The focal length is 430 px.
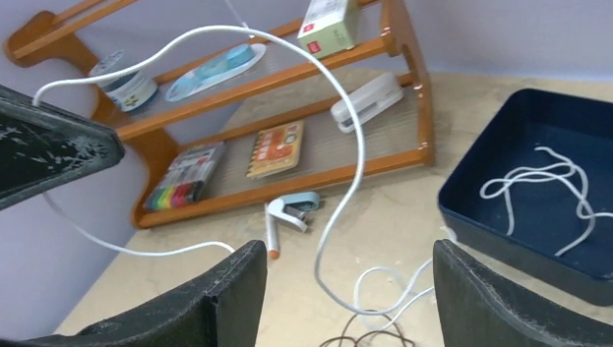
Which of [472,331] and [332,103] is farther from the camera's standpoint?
[332,103]

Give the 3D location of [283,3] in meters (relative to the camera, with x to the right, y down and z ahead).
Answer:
(-0.036, -0.288, 0.755)

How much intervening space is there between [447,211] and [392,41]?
187 millimetres

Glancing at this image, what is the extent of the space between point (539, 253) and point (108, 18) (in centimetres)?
70.1

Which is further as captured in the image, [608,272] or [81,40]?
[81,40]

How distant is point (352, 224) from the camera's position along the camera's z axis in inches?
21.16

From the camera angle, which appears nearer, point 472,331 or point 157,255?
point 472,331

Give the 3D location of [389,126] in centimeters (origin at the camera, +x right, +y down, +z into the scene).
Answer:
(12.0, -6.8, 61.6)

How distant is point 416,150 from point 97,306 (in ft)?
1.758

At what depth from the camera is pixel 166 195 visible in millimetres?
708

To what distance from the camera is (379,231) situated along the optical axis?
1.674ft

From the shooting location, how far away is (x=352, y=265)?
0.498 metres

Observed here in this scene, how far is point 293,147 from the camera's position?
0.642 m

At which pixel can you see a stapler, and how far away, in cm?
(294, 207), 57.9 cm

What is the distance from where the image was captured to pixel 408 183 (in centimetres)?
53.4

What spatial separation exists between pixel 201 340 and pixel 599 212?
400 mm

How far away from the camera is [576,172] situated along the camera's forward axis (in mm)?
430

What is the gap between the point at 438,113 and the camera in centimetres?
58.8
